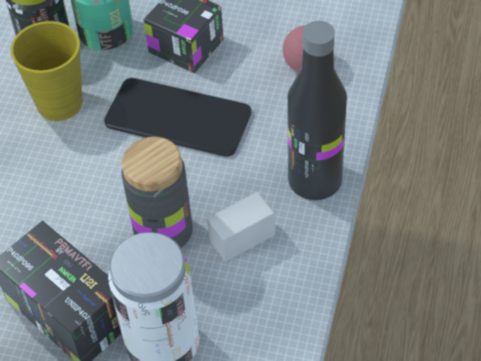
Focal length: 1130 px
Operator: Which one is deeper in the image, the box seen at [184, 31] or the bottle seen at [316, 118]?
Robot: The box
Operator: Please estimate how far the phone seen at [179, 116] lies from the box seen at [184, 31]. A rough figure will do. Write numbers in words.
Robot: Ten centimetres
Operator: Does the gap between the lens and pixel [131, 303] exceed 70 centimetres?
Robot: Yes
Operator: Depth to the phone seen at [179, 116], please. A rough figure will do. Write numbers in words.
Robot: One hundred twenty-nine centimetres
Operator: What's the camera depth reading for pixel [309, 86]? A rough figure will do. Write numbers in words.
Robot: One hundred nine centimetres
